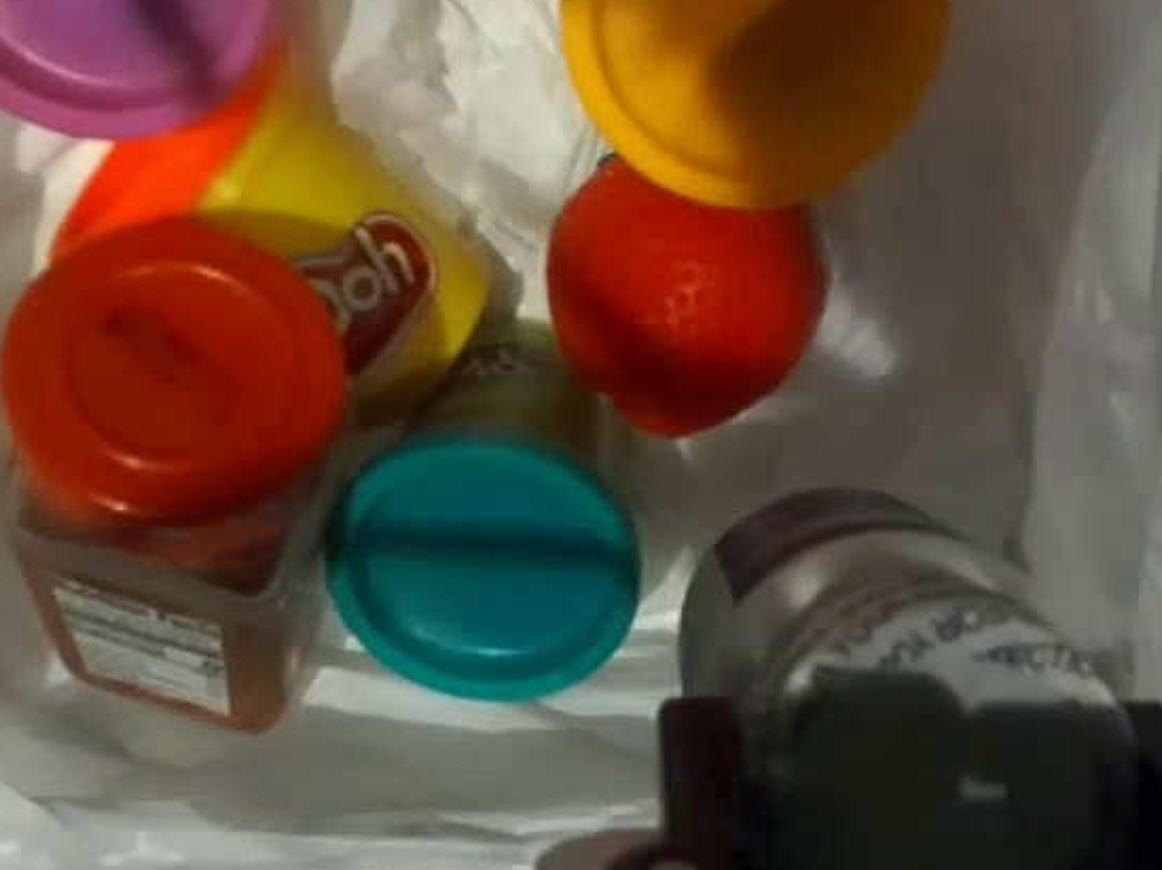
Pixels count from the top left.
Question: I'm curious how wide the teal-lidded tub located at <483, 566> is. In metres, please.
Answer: Approximately 0.05 m

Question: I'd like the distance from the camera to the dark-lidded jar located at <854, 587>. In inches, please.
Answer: Approximately 6 in

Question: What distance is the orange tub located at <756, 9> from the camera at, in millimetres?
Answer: Approximately 201 mm

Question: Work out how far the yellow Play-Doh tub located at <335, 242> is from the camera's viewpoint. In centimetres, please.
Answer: Approximately 23 cm

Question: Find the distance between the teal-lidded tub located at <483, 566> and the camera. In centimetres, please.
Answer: Approximately 24 cm

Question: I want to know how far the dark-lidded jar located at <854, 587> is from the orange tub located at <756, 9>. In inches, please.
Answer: Approximately 3 in

